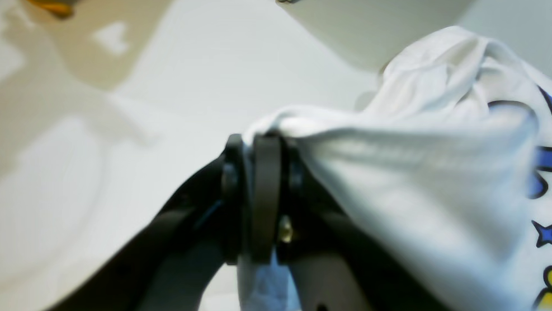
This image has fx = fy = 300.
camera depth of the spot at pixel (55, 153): 243 mm
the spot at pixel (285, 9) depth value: 334 mm
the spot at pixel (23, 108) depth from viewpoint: 265 mm
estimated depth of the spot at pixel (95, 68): 292 mm
